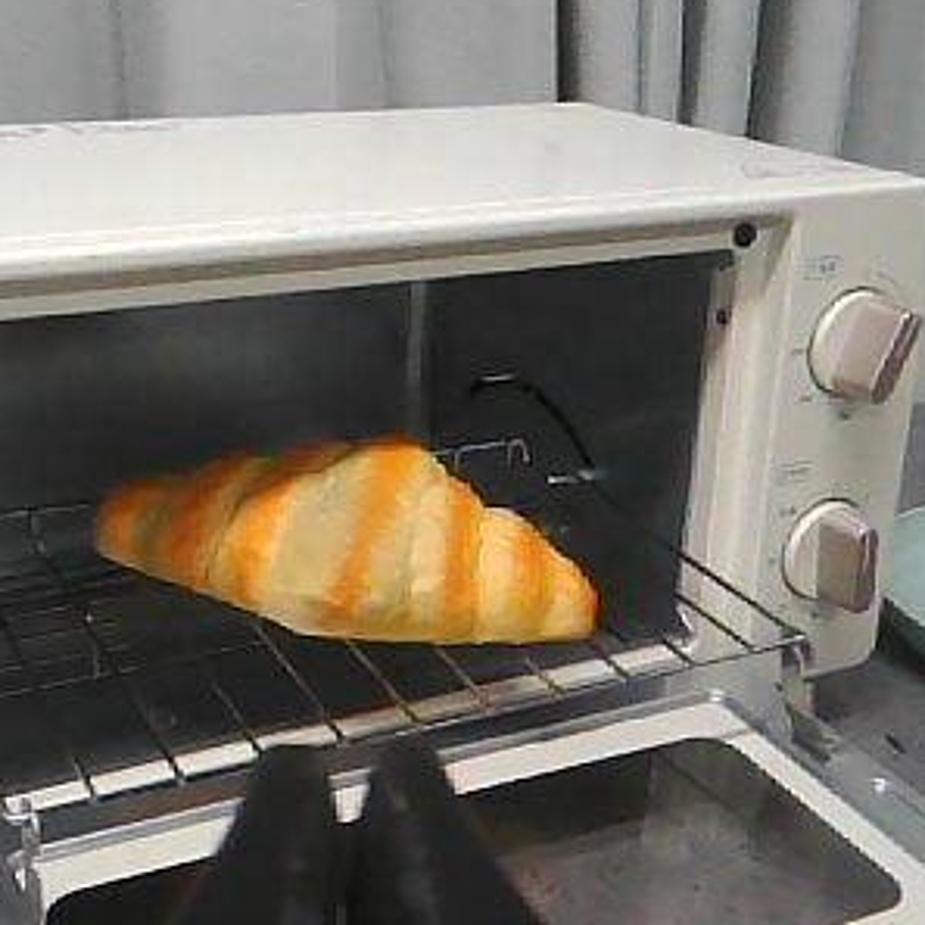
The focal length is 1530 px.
**Question:** Jaw opening for the bread at (334, 540) (cm)?
**Answer:** 5.9

**Question:** What is the real-world size of the bread at (334, 540) at its longest (cm)?
**Answer:** 14.3

**Question:** In the actual world, the oven at (640, 325) is how far from the bread at (334, 540) (cm)?
**Answer:** 16.6

**Question:** farther from camera: the oven at (640, 325) or the bread at (334, 540)?
**Answer:** oven

